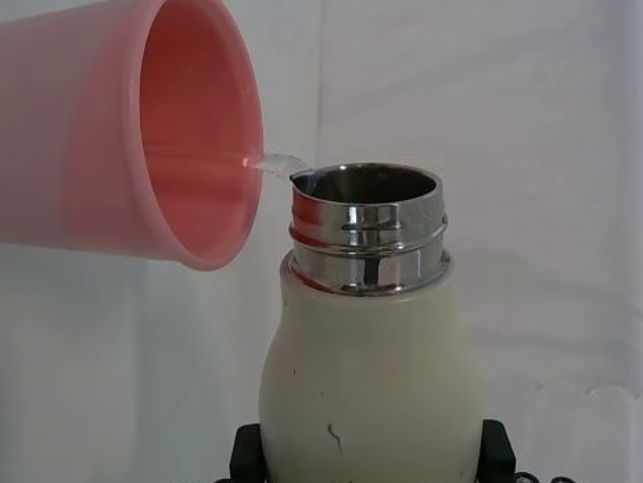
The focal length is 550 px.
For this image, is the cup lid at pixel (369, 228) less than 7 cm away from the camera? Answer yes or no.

No

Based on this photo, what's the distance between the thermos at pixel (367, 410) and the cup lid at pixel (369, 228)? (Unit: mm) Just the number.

46

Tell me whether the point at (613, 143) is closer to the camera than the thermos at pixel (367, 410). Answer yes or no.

No

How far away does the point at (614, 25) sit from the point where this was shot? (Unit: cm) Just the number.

46.9

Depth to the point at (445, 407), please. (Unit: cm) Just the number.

13.7

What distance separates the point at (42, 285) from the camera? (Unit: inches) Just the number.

7.5

